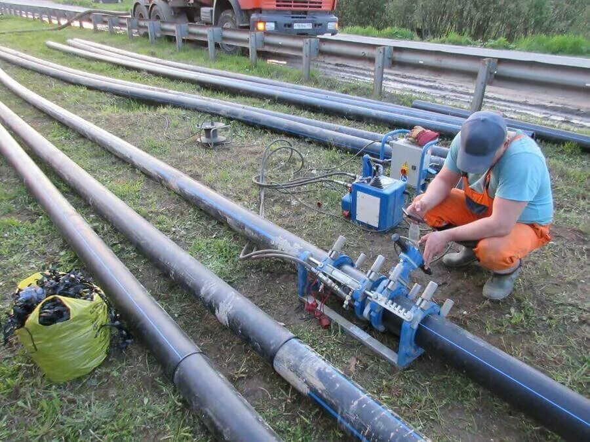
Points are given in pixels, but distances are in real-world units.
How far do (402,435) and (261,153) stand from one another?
3749mm

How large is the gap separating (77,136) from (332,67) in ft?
20.1

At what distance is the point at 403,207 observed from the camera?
3484mm

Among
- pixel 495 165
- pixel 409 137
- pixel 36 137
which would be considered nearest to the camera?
pixel 495 165

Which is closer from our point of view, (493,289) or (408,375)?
(408,375)

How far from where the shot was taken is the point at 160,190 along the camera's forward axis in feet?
13.5

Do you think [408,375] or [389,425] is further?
[408,375]

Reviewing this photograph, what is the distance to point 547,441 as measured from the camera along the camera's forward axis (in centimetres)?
189

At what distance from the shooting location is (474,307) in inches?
105

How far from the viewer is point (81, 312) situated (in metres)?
2.04

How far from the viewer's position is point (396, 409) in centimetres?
201

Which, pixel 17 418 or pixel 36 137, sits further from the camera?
pixel 36 137

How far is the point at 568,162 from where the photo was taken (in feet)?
14.9

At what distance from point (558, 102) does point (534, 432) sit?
670 cm

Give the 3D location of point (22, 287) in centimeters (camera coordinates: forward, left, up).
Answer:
(220, 143, -35)

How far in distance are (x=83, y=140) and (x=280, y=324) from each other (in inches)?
170

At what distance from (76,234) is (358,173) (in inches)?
104

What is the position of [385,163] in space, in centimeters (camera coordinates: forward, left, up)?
(390, -84, 54)

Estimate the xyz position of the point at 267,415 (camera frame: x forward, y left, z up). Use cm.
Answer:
(200, 13, -93)

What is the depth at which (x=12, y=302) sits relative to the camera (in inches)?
103

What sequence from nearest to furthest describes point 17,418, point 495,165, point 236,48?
point 17,418 < point 495,165 < point 236,48

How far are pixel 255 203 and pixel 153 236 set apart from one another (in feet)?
3.82

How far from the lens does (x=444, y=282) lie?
2908 millimetres
